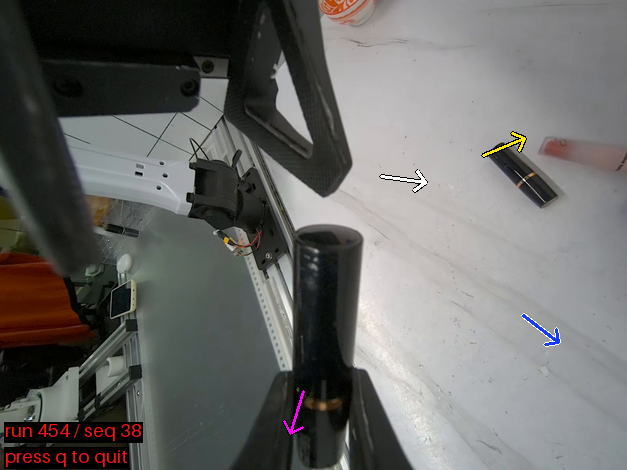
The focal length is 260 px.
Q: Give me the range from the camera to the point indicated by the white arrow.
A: Approximately 0.35 m.
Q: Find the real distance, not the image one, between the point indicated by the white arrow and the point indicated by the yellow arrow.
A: Approximately 0.11 m.
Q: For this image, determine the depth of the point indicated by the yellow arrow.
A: Approximately 0.30 m.
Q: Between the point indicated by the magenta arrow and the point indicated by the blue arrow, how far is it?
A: Approximately 0.30 m.
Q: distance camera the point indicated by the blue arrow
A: Approximately 0.25 m.
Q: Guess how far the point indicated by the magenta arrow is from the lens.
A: Approximately 0.07 m.
